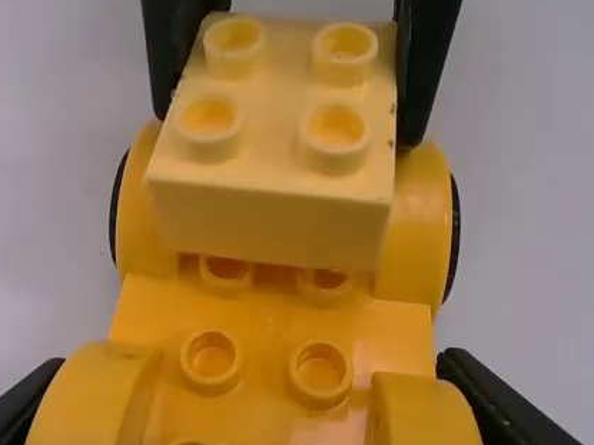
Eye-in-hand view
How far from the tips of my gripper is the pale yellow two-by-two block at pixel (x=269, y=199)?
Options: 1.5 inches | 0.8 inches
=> 1.5 inches
